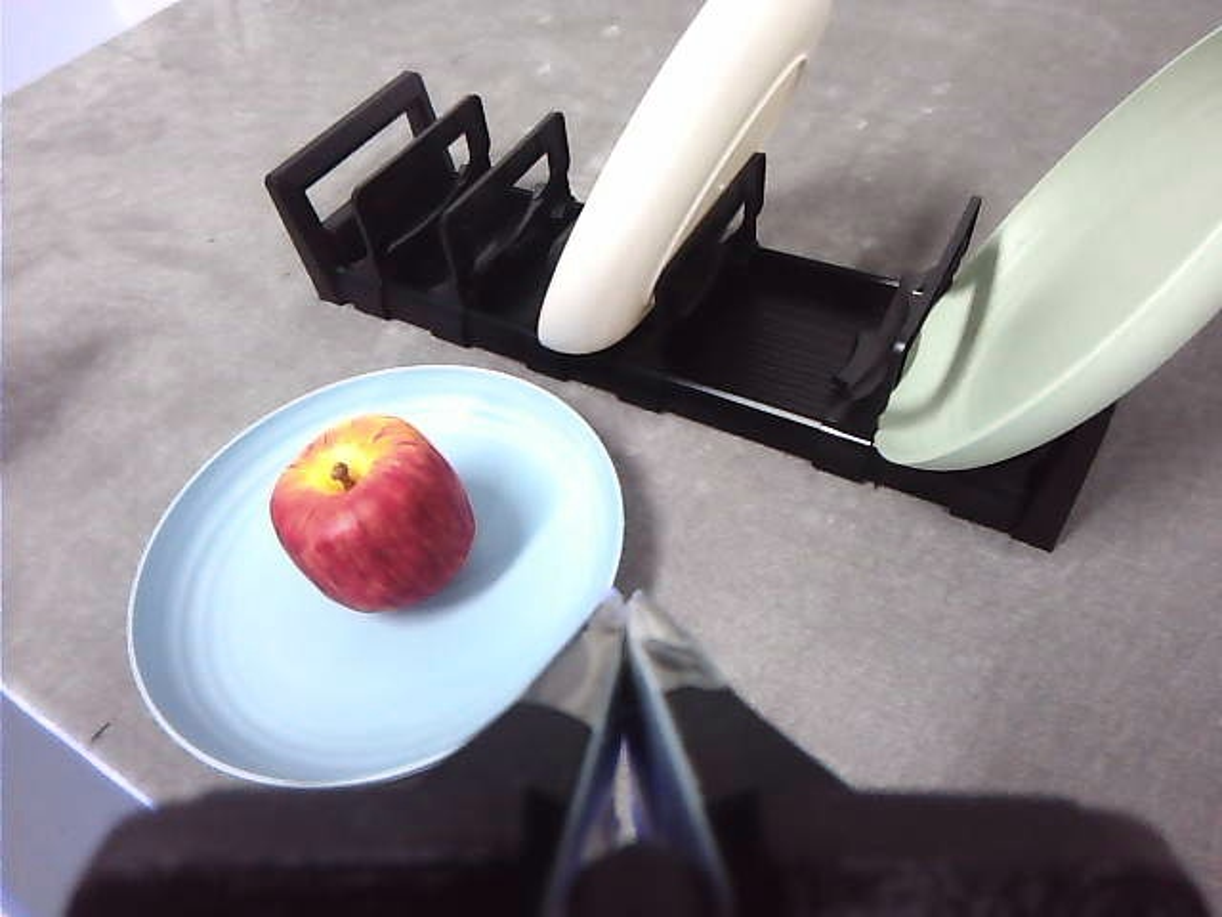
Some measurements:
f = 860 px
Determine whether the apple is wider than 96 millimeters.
No
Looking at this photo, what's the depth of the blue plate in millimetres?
351
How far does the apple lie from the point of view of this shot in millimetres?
306
